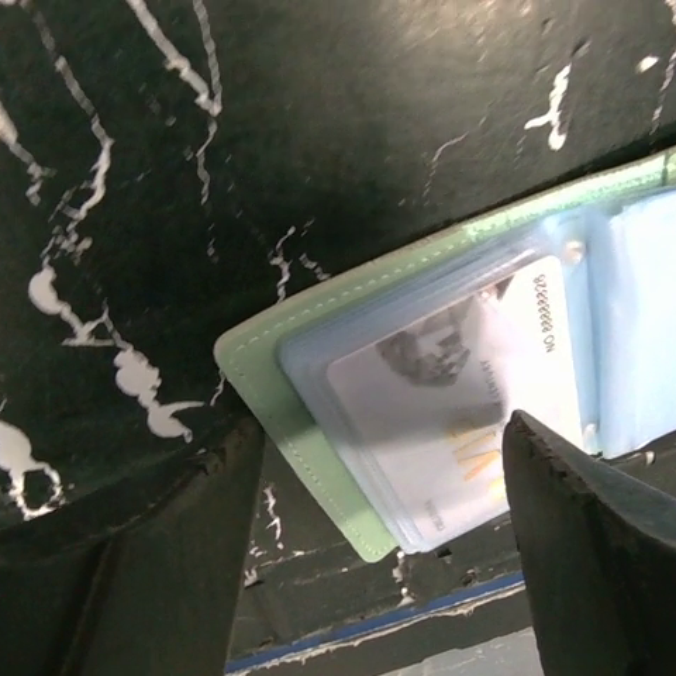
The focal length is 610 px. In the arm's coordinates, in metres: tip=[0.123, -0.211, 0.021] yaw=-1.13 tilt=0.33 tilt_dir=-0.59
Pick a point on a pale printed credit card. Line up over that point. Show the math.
Pale printed credit card: pixel (433, 386)
Spot straight below the gripper: (380, 416)
Gap right in the image ≈ 0.010 m
Gap up in the image ≈ 0.013 m
Image right, in the arm's axes = (cos(yaw), sin(yaw)) = (cos(-1.13), sin(-1.13)) = (0.427, -0.904)
Image up, in the arm's axes = (-sin(yaw), cos(yaw)) = (0.904, 0.427)
Move = gap right × image right + gap up × image up = 0.010 × (0.427, -0.904) + 0.013 × (0.904, 0.427) = (0.016, -0.003) m
Target = tip + move = (0.123, -0.211) + (0.016, -0.003) = (0.139, -0.214) m
Length of the move = √(0.016² + (-0.003)²) = 0.016 m
Already lined up (within 0.02 m)? 0.016 < 0.02, so yes
